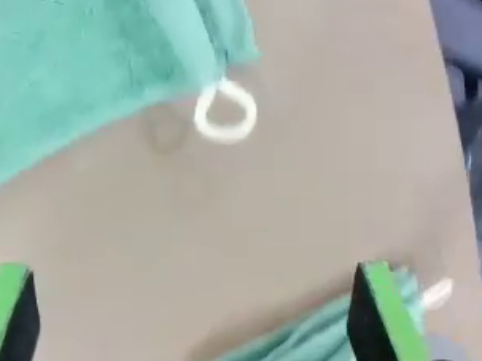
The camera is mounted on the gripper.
1. Tell me the width of the small white loop tag at (220, 134) in the real world. Tell me briefly.
About 0.034 m.
2. From the camera, how far is the small white loop tag at (220, 134)? Tell me briefly.
I'd estimate 0.308 m.
